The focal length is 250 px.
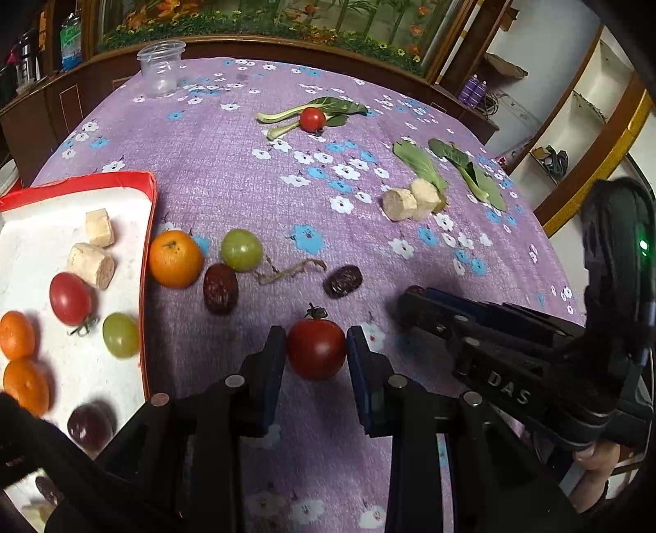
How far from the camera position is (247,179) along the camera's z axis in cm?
20.4

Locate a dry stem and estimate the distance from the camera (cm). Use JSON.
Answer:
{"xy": [287, 272], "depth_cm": 17.2}

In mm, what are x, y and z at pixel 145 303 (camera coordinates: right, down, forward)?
(-106, 22, 131)

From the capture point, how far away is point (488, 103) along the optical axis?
3.607ft

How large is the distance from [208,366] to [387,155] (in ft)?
0.98

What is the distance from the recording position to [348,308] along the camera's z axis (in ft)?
0.56

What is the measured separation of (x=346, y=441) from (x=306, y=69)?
62.7 centimetres

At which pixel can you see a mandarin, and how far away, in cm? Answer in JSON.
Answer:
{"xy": [176, 258], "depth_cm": 12.8}

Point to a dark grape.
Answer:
[89,427]

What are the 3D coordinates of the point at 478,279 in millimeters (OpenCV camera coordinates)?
(171, 11, 226)

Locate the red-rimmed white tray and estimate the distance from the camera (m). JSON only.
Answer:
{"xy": [148, 230], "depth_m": 0.128}

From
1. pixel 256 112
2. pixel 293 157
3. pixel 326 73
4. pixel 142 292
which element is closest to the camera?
pixel 142 292

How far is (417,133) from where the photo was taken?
393 millimetres

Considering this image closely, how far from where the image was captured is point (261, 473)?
10.1 cm

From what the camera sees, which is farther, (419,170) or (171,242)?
(419,170)

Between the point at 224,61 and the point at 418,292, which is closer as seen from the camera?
the point at 418,292

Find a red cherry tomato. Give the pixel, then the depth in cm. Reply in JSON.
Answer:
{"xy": [316, 349], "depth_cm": 11.4}

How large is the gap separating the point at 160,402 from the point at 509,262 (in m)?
0.37

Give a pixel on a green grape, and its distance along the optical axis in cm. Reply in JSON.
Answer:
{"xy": [241, 250], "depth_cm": 15.0}

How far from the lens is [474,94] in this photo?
100.1cm

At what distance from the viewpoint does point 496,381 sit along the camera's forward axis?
67 millimetres

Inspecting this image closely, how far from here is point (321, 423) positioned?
4.93 inches

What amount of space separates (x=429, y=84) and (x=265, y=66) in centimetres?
118.5
